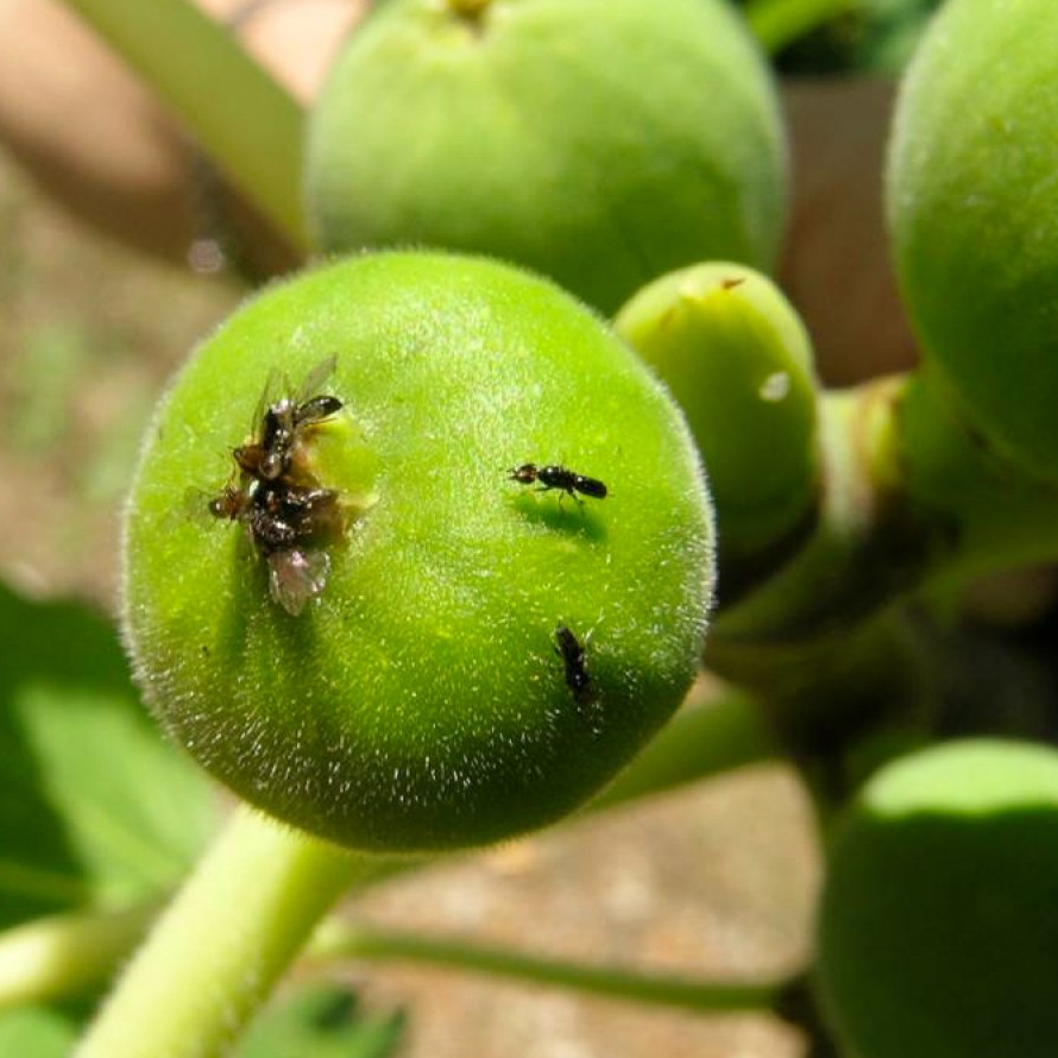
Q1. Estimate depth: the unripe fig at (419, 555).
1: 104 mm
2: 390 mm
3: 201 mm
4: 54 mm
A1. 1

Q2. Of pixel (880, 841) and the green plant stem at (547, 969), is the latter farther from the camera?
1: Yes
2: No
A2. 1

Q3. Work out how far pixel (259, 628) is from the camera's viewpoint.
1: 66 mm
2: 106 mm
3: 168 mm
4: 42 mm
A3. 2

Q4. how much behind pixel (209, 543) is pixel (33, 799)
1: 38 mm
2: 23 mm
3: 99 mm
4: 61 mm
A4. 3

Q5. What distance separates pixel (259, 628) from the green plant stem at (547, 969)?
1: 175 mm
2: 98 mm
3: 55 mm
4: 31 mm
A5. 2

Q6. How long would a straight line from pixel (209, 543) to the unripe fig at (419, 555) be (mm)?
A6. 10 mm

